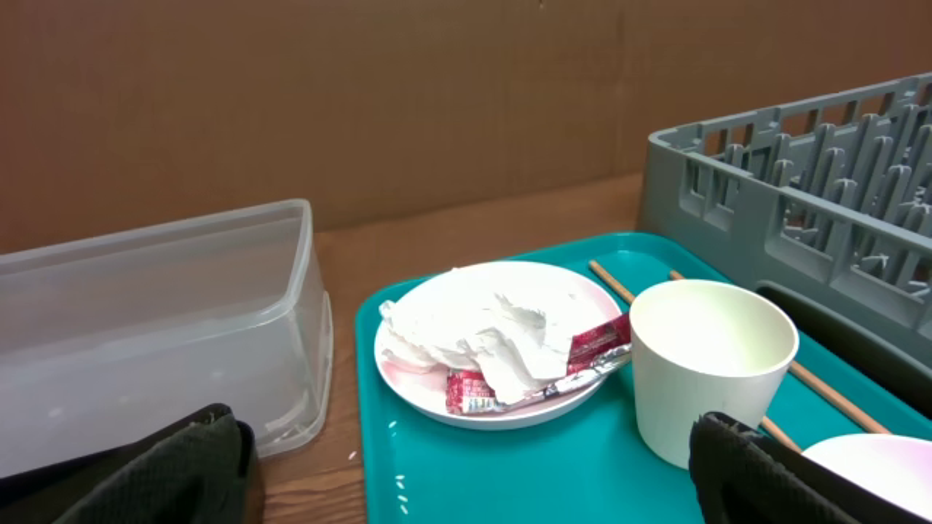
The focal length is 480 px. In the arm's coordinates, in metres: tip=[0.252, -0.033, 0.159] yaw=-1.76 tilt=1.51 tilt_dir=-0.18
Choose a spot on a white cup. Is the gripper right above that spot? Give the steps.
White cup: pixel (714, 336)
Where the gripper would land: below the image
Gap right in the image ≈ 0.130 m
Gap up in the image ≈ 0.148 m
Image right, in the arm's axes = (cos(yaw), sin(yaw)) = (cos(-1.76), sin(-1.76)) = (-0.188, -0.982)
Image up, in the arm's axes = (-sin(yaw), cos(yaw)) = (0.982, -0.188)
Move = gap right × image right + gap up × image up = 0.130 × (-0.188, -0.982) + 0.148 × (0.982, -0.188) = (0.121, -0.155) m
New position = tip + move = (0.252, -0.033) + (0.121, -0.155) = (0.373, -0.188) m
Length of the move = √(0.121² + (-0.155)²) = 0.197 m
Lined up (within 0.02 m)? 0.197 ≥ 0.02, so no
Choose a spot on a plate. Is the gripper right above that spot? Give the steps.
Plate: pixel (510, 277)
Where the gripper would land: below the image
Gap right in the image ≈ 0.022 m
Gap up in the image ≈ 0.306 m
Image right, in the arm's axes = (cos(yaw), sin(yaw)) = (cos(-1.76), sin(-1.76)) = (-0.188, -0.982)
Image up, in the arm's axes = (-sin(yaw), cos(yaw)) = (0.982, -0.188)
Move = gap right × image right + gap up × image up = 0.022 × (-0.188, -0.982) + 0.306 × (0.982, -0.188) = (0.296, -0.079) m
New position = tip + move = (0.252, -0.033) + (0.296, -0.079) = (0.548, -0.112) m
Length of the move = √(0.296² + (-0.079)²) = 0.306 m
Lined up (within 0.02 m)? 0.306 ≥ 0.02, so no
